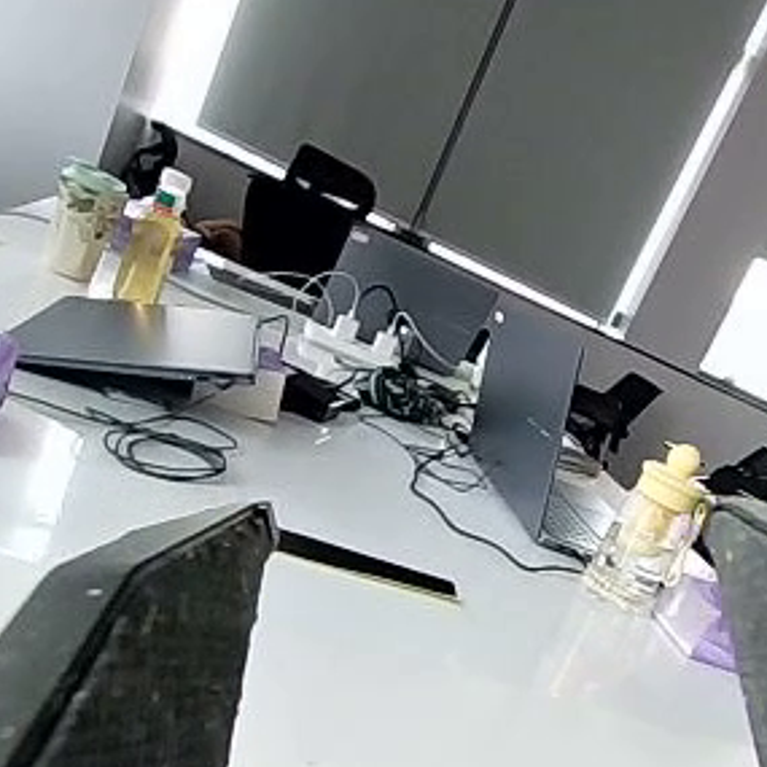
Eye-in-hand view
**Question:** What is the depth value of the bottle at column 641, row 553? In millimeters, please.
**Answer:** 848

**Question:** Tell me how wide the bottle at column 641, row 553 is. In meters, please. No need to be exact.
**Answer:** 0.08

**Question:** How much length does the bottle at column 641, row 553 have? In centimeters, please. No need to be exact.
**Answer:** 18

